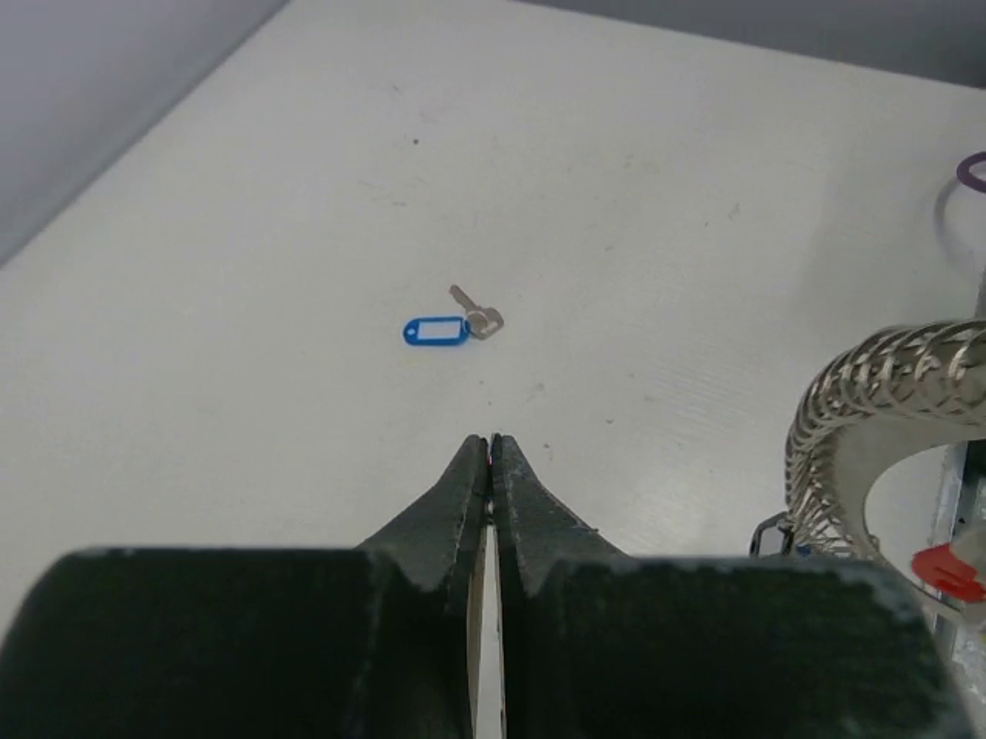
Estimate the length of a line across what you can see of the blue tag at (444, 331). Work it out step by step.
Real span ≈ 4.7 cm
Endpoints: (404, 331), (469, 331)
Apparent span = 469 - 404 = 65 px
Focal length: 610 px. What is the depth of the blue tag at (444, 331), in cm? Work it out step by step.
Depth = focal length × real span / apparent span = 610 × 4.7 / 65 = 44.1 cm
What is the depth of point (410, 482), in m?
0.375
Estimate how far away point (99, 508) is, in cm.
38.8
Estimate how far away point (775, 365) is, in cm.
38.7
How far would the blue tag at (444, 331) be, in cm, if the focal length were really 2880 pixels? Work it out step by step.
Depth = focal length × real span / apparent span = 2880 × 4.7 / 65 = 208.2 cm
